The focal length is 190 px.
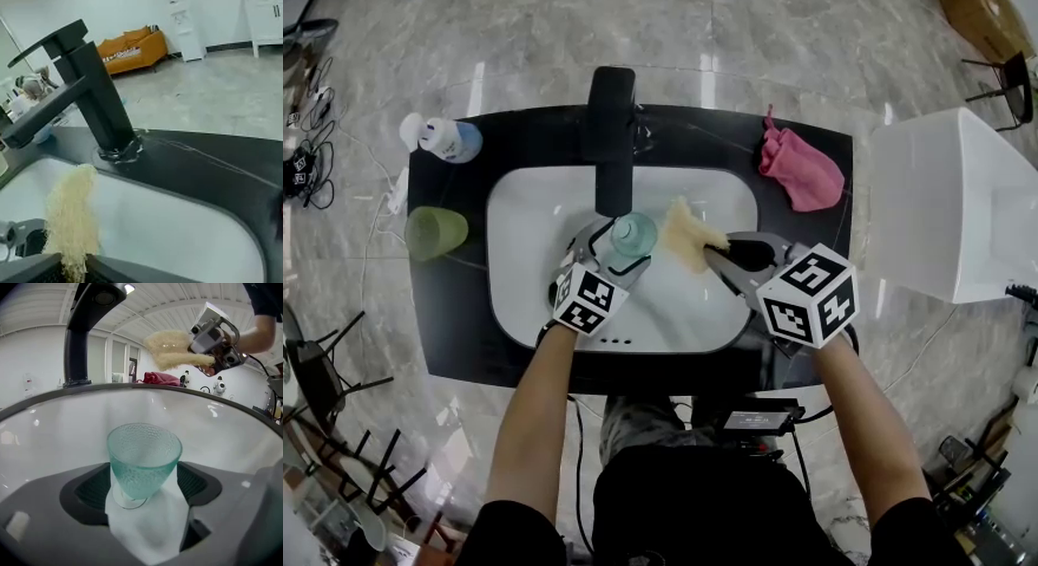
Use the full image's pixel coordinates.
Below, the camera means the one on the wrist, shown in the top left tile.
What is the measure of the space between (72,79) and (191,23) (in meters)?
2.964

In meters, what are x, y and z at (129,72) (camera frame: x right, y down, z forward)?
(-0.172, -1.267, 3.547)

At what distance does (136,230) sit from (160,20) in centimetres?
350.3

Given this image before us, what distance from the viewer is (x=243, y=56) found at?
2461 millimetres

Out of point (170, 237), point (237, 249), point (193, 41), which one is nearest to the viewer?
point (237, 249)

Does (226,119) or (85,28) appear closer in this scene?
(85,28)

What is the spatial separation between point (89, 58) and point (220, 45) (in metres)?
3.200

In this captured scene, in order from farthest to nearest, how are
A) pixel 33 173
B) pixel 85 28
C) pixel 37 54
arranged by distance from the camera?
pixel 37 54 > pixel 33 173 > pixel 85 28

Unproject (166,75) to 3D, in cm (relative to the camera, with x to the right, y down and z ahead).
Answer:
(38.3, -93.3, 279.8)

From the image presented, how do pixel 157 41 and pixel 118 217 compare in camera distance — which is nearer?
pixel 118 217

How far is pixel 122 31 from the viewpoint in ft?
11.148

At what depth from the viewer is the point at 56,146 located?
382 mm

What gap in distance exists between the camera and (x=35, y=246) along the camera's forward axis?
23.4 centimetres

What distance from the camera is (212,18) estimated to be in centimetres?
261.9

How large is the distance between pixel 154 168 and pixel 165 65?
10.609ft

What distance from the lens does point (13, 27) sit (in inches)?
127.37

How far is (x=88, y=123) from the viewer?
25.1 centimetres

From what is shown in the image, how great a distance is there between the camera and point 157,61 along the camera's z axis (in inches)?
134.97

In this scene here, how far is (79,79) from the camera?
204mm

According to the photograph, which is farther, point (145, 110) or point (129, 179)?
point (145, 110)

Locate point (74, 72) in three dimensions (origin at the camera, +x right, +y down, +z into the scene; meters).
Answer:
(-0.072, -0.079, 0.203)

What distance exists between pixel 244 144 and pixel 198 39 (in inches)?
118.17

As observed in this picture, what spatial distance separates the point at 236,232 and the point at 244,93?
1922mm
